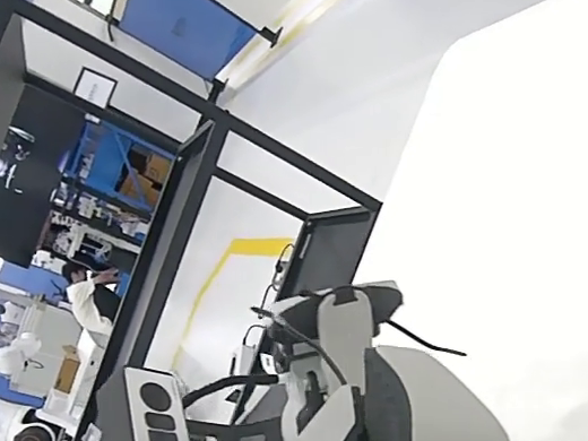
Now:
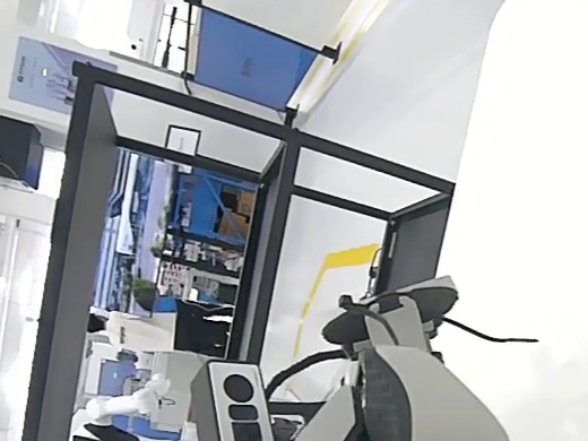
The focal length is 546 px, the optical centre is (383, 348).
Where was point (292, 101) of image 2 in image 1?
[221, 73]
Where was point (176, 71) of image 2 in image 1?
[101, 12]
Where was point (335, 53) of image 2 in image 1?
[274, 37]
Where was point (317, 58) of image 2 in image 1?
[254, 37]
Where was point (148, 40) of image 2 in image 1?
out of view
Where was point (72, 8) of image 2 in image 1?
out of view
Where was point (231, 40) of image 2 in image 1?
out of view
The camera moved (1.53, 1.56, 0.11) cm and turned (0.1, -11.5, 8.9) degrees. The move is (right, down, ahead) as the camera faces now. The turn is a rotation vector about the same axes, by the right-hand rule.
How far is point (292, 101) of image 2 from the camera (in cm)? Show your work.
In image 1: (221, 73)
Lens distortion: too large to triangulate
Depth ~ 437.6 cm
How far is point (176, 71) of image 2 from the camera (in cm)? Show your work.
In image 1: (101, 12)
Lens distortion: too large to triangulate
Depth ~ 431.1 cm
